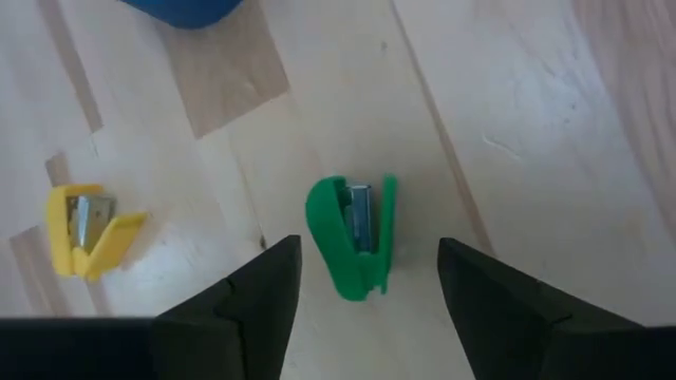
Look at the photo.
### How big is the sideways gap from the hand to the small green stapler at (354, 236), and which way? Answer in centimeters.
left 0.6 centimetres

